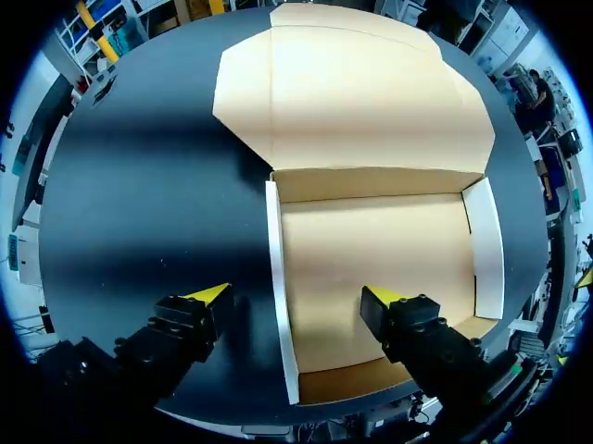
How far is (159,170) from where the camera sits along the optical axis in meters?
0.144

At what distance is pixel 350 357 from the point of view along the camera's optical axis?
0.117 meters

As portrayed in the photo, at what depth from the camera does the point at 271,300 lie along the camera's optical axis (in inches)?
5.03

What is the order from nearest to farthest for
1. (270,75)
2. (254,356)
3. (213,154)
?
(270,75) → (254,356) → (213,154)

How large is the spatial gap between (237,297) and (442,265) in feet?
0.557

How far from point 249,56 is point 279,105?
51 mm

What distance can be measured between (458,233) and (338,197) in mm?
126

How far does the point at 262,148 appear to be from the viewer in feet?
0.324

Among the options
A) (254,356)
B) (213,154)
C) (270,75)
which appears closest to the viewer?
(270,75)

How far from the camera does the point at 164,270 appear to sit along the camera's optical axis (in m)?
0.128

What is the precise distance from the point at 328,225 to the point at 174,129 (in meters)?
0.173

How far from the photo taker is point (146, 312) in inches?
4.67

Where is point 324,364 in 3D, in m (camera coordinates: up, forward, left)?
(-0.112, 0.116, -0.020)

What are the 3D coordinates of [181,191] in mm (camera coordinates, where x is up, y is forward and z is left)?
(22, 141, 97)

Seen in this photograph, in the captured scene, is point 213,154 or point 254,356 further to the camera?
point 213,154

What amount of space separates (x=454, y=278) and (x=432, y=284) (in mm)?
31

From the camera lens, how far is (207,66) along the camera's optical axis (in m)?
0.175

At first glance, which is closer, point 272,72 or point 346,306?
point 272,72

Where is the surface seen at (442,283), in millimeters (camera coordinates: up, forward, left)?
(-58, 130, -126)

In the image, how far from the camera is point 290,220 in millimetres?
136

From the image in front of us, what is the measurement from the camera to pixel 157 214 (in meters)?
0.137

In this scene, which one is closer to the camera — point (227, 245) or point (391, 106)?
point (391, 106)

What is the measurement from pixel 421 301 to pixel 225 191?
0.472 feet
